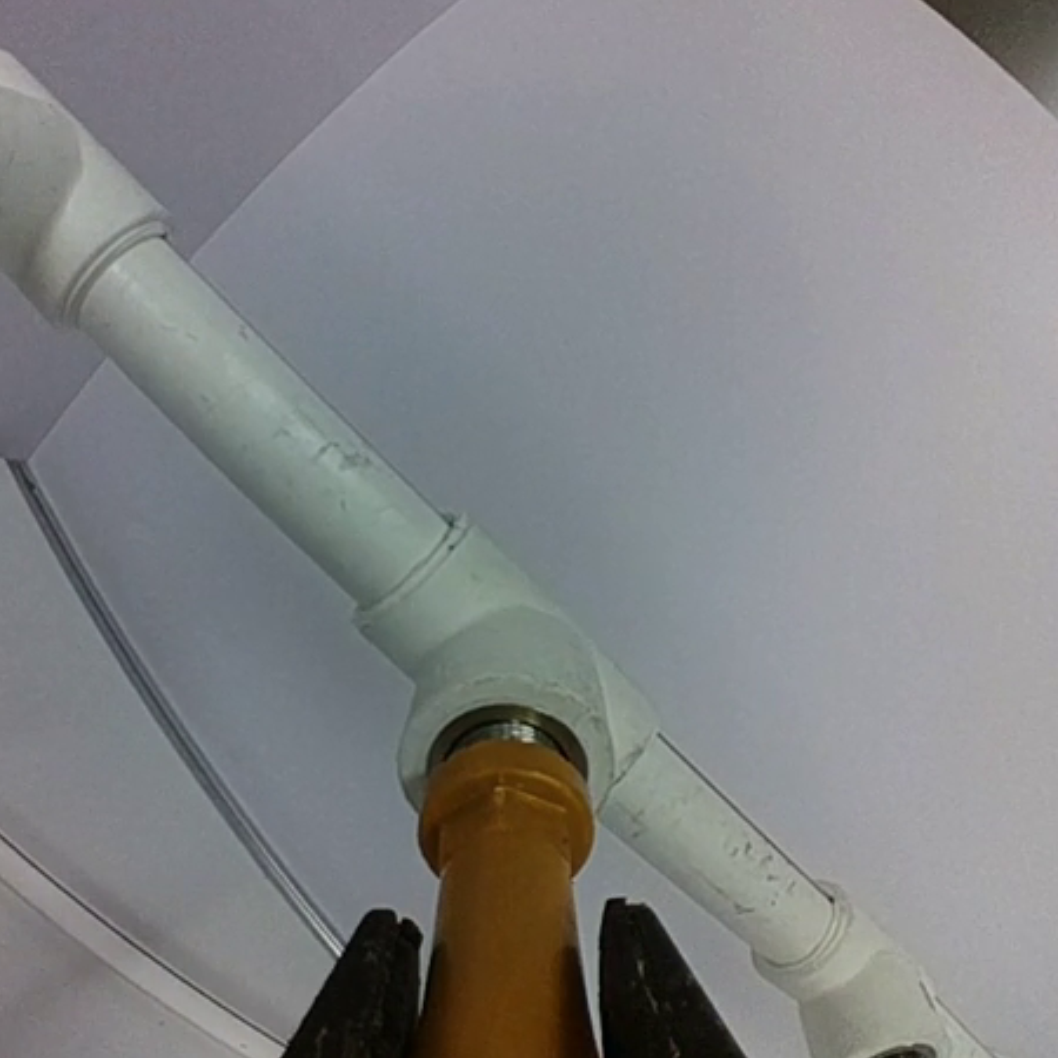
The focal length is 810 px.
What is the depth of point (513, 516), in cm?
61.7
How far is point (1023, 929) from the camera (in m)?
0.500
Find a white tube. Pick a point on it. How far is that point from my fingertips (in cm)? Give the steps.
Where the fingertips would meet: at (522, 944), depth ≈ 9.4 cm
White tube: at (153, 313), depth ≈ 14.3 cm
Ahead = object depth - fingertip depth = 14.3 - 9.4 = 4.9 cm
Right of the fingertips ≈ -7.0 cm
Down from the fingertips ≈ -9.5 cm
Distance = sqrt(ahead^2 + right^2 + down^2) = sqrt(4.9^2 + (-7.0)^2 + (-9.5)^2) = 12.8 cm
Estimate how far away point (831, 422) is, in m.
0.558
